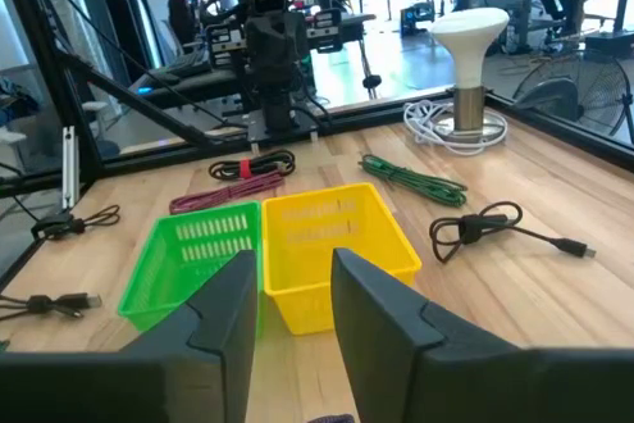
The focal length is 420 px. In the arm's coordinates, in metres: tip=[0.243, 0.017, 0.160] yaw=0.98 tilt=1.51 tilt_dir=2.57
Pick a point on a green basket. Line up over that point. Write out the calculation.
Green basket: at (197, 239)
Spot straight below the gripper: below the picture
Offset right in the picture ≈ -0.105 m
Offset up in the picture ≈ 0.291 m
Picture right, in the arm's axes = (cos(yaw), sin(yaw)) = (cos(0.98), sin(0.98)) = (0.557, 0.830)
Picture up, in the arm's axes = (-sin(yaw), cos(yaw)) = (-0.830, 0.557)
Move = offset right × picture right + offset up × picture up = -0.105 × (0.557, 0.830) + 0.291 × (-0.830, 0.557) = (-0.300, 0.075) m
Target = tip + move = (0.243, 0.017) + (-0.300, 0.075) = (-0.057, 0.092) m
Length of the move = √((-0.300)² + 0.075²) = 0.309 m
Lined up already (within 0.02 m)? 0.309 ≥ 0.02, so no
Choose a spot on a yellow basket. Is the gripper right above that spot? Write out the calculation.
Yellow basket: at (317, 222)
Spot straight below the gripper: below the picture
Offset right in the picture ≈ 0.022 m
Offset up in the picture ≈ 0.289 m
Picture right, in the arm's axes = (cos(yaw), sin(yaw)) = (cos(0.98), sin(0.98)) = (0.557, 0.830)
Picture up, in the arm's axes = (-sin(yaw), cos(yaw)) = (-0.830, 0.557)
Move = offset right × picture right + offset up × picture up = 0.022 × (0.557, 0.830) + 0.289 × (-0.830, 0.557) = (-0.228, 0.179) m
Target = tip + move = (0.243, 0.017) + (-0.228, 0.179) = (0.015, 0.196) m
Length of the move = √((-0.228)² + 0.179²) = 0.290 m
Lined up (within 0.02 m)? 0.290 ≥ 0.02, so no
